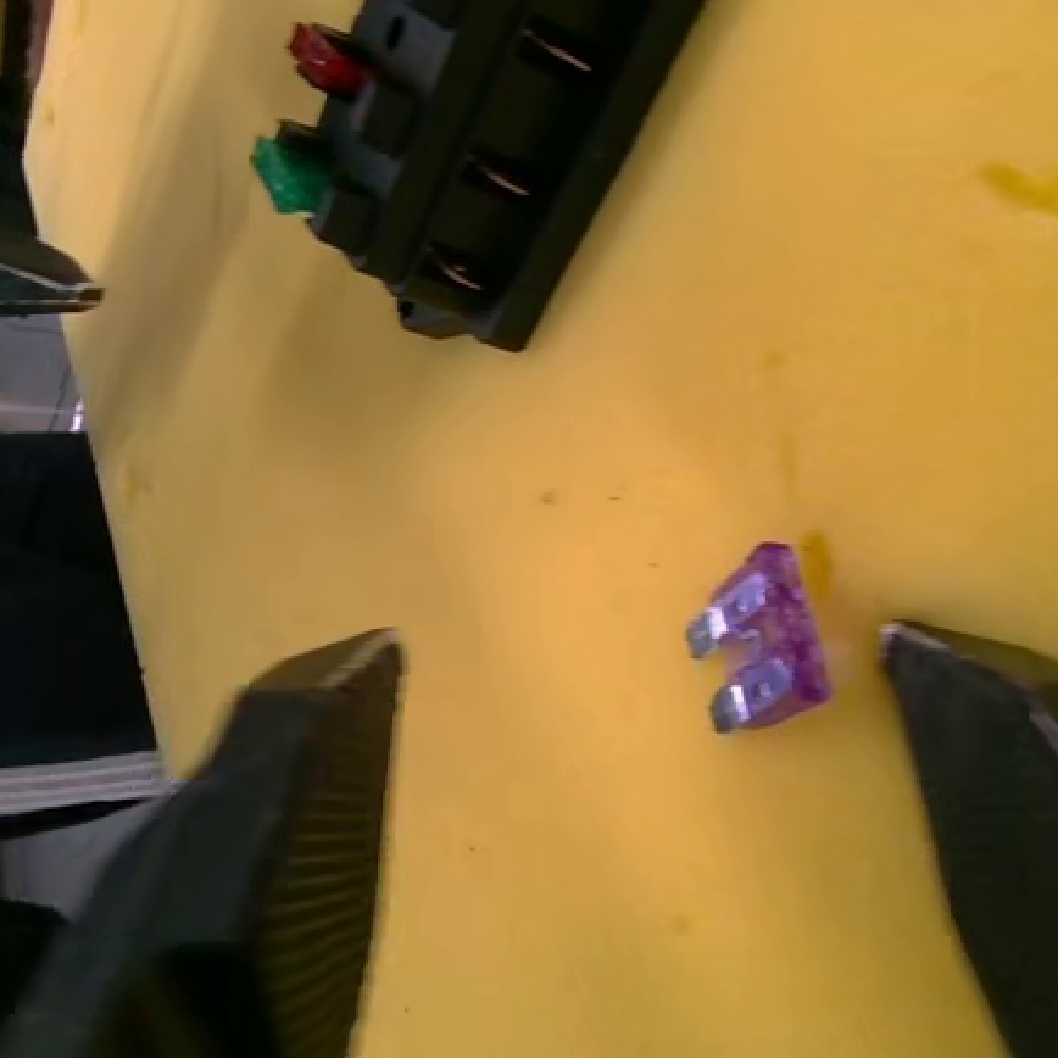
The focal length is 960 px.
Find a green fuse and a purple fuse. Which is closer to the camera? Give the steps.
Green fuse: pixel (298, 176), depth ≈ 14.1 cm
Purple fuse: pixel (759, 615), depth ≈ 10.7 cm
Compare the depths: 10.7 < 14.1
Answer: purple fuse
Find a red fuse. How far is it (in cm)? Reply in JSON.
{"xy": [325, 62], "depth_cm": 13.2}
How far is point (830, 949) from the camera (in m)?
0.098
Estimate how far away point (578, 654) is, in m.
0.134
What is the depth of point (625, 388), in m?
0.133
